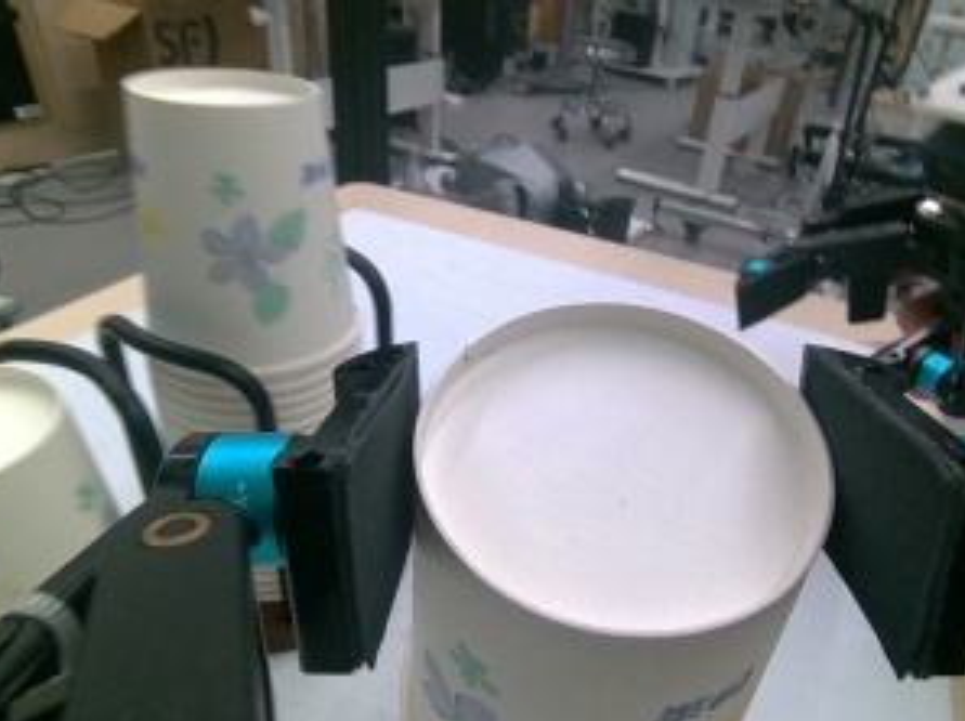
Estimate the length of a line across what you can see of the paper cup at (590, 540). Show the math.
Actual size ≈ 4.8 cm
Edges: (417, 540), (823, 540)
Apparent size = 823 - 417 = 406 px
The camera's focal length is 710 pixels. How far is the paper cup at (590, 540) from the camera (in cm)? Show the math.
Depth = focal length · actual size / apparent size = 710 · 4.8 / 406 = 8.4 cm
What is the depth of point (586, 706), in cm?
7.9
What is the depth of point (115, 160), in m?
2.447
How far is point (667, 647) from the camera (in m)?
0.074
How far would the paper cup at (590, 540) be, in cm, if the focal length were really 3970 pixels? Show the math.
Depth = focal length · actual size / apparent size = 3970 · 4.8 / 406 = 46.9 cm
